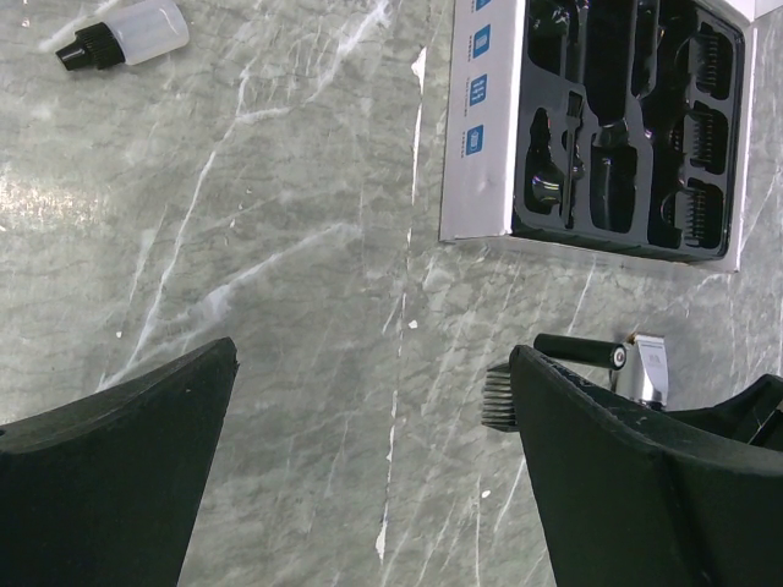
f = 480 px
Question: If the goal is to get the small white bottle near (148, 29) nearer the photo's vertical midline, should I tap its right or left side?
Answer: left

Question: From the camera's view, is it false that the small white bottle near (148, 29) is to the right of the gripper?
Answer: yes

